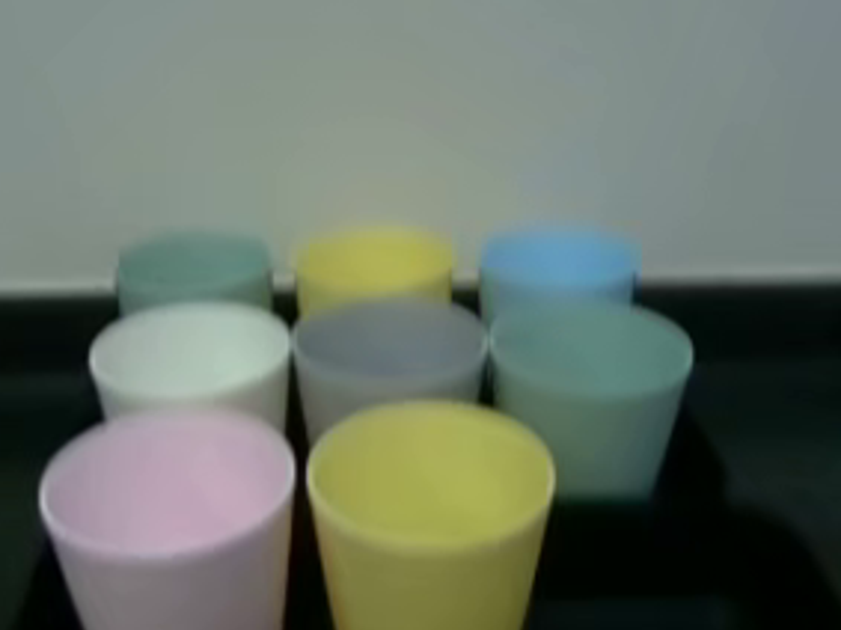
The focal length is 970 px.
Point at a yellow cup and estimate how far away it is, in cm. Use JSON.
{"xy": [426, 473], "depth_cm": 32.3}
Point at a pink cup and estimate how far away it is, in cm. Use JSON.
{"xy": [170, 485], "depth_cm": 31.4}
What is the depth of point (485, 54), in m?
0.469
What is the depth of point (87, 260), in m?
0.508
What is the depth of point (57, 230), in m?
0.500
